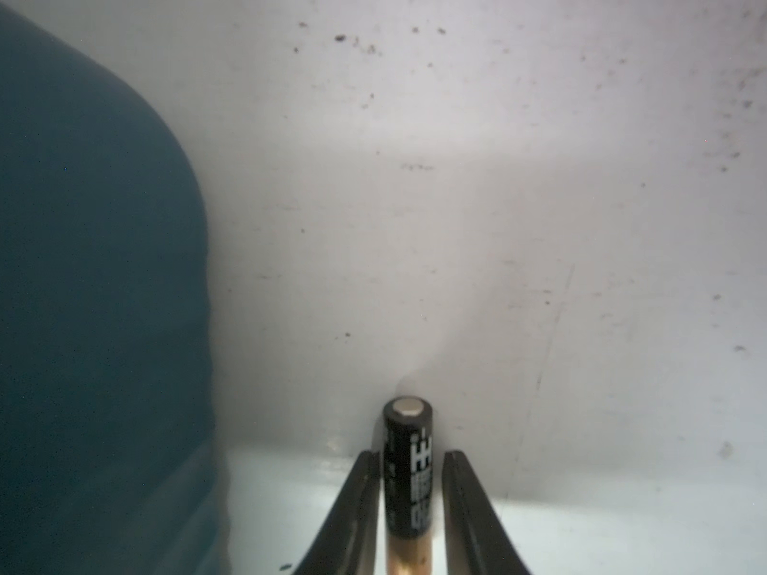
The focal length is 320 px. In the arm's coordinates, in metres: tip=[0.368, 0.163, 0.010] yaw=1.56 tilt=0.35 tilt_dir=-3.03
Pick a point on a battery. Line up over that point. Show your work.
Battery: at (407, 458)
Where the gripper would land: (406, 470)
Gap right in the picture ≈ 0.001 m
Gap up in the picture ≈ 0.009 m
Picture right, in the arm's axes = (cos(yaw), sin(yaw)) = (cos(1.56), sin(1.56)) = (0.011, 1.000)
Picture up, in the arm's axes = (-sin(yaw), cos(yaw)) = (-1.000, 0.011)
Move = gap right · picture right + gap up · picture up = 0.001 · (0.011, 1.000) + 0.009 · (-1.000, 0.011) = (-0.009, 0.001) m
New position = tip + move = (0.368, 0.163) + (-0.009, 0.001) = (0.359, 0.164) m
Length of the move = √((-0.009)² + 0.001²) = 0.009 m
Lined up before moving (within 0.02 m)? 0.009 < 0.02, so yes
